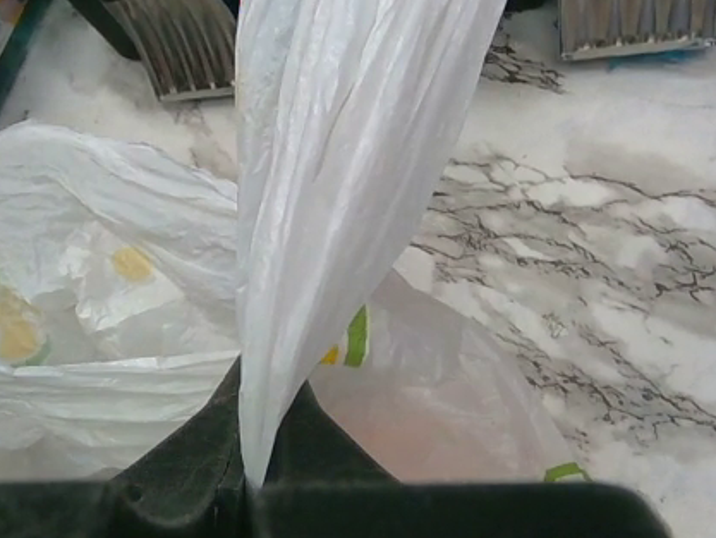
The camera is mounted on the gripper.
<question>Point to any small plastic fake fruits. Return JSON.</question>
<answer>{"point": null}</answer>
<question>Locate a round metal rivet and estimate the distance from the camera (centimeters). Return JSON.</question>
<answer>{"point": null, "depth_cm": null}</answer>
<question>What's the as-the-crow-flies distance from the surface at <555, 420> to the surface at <198, 282>? Measure in centimeters. Round it. Return JSON.</question>
<answer>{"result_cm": 16}</answer>
